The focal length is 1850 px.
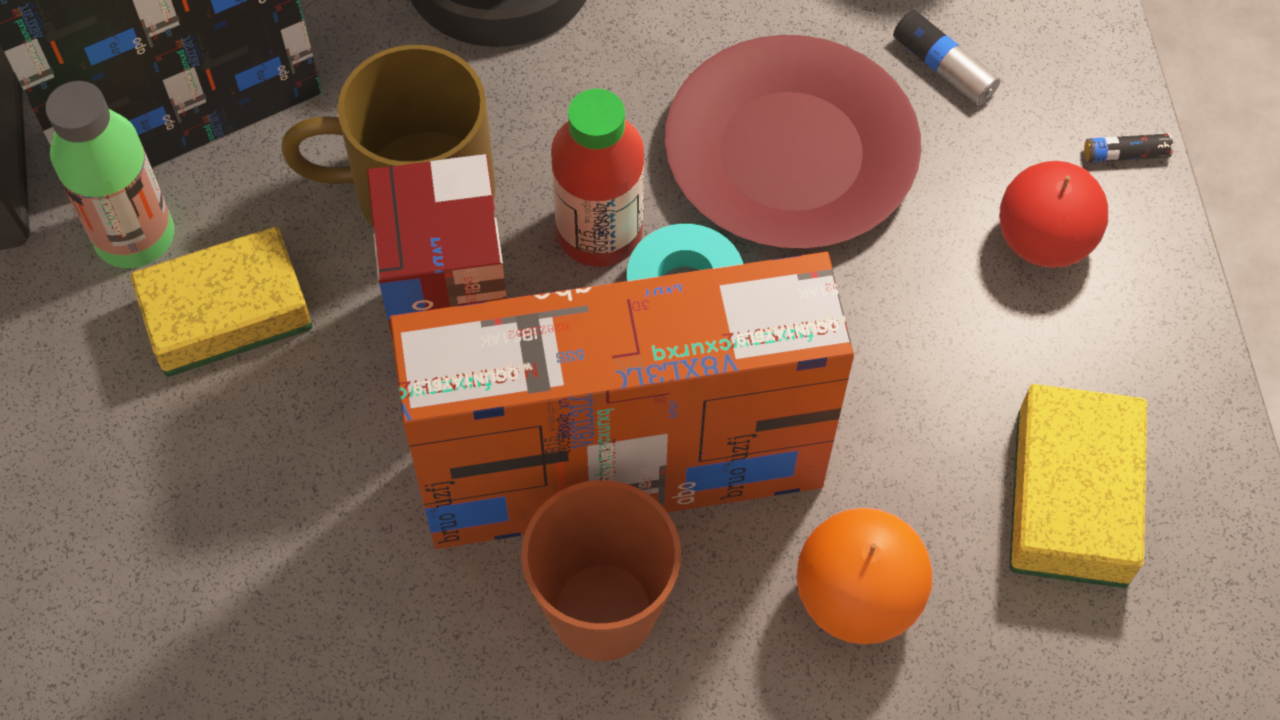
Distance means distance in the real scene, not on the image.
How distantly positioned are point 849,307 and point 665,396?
0.221 metres

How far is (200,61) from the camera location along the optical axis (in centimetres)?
104.2

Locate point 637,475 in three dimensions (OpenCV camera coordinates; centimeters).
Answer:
(-0.1, 5.9, 94.6)

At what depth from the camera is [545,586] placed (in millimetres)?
939

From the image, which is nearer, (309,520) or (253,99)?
(309,520)

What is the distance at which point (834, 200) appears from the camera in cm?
108.5

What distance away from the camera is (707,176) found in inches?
42.68

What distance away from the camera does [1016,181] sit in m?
1.045

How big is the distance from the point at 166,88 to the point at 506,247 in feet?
0.695

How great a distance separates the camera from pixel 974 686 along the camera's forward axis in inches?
37.55

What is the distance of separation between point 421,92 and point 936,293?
319mm

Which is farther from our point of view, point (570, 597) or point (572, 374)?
point (570, 597)

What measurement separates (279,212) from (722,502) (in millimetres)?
316

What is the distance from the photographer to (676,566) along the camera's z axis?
0.895 m

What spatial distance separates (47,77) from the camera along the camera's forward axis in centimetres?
99.0

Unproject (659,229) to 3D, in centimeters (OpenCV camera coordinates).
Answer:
(1.1, -7.5, 105.7)

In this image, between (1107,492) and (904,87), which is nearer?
(1107,492)

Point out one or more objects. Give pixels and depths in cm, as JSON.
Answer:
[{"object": "box", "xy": [435, 235], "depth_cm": 93.3}]
